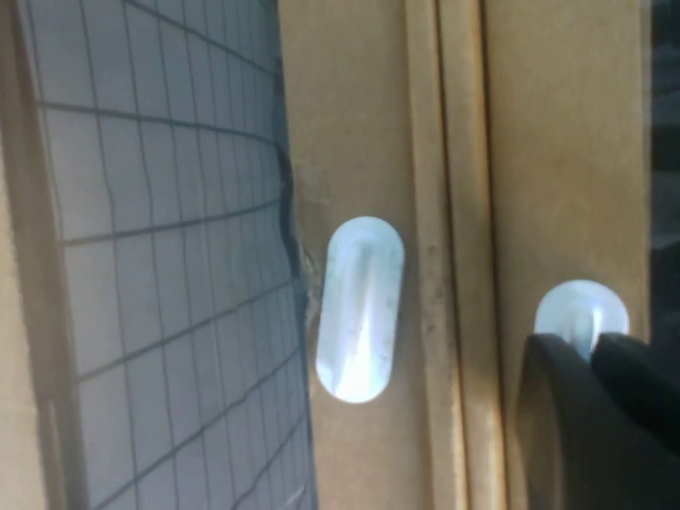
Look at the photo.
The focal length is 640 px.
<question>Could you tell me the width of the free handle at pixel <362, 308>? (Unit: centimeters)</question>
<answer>Approximately 1.6 centimeters</answer>
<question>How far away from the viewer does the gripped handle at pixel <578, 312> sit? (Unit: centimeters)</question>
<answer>Approximately 12.2 centimeters</answer>
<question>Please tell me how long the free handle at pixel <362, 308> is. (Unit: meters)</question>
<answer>Approximately 0.040 meters</answer>
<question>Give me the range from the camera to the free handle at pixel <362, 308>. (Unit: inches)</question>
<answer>Approximately 5.2 inches</answer>
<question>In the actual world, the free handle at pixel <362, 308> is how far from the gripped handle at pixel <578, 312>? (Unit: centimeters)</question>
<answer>Approximately 4.1 centimeters</answer>
